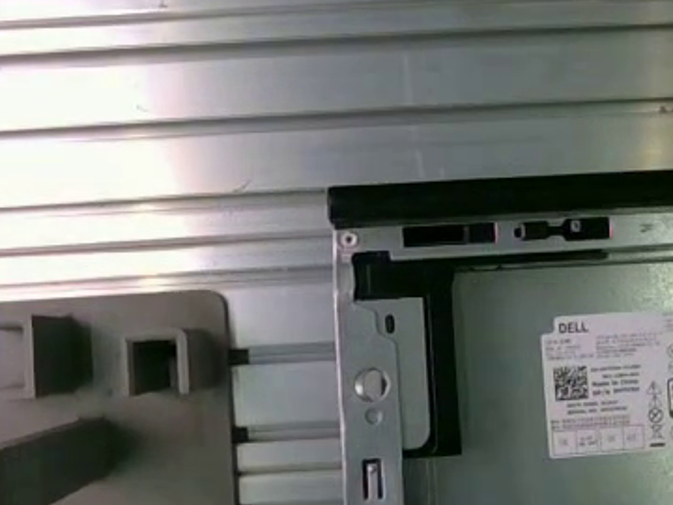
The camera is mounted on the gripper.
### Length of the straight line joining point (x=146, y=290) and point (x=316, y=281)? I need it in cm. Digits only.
8.8

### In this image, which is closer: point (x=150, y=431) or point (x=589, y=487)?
point (x=589, y=487)

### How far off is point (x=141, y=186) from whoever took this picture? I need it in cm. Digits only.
39.5

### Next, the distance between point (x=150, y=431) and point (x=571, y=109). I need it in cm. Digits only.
27.4

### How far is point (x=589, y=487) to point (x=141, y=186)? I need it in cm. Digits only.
27.4

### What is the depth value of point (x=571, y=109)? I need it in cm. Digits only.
38.7

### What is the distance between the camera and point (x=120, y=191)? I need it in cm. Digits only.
39.5

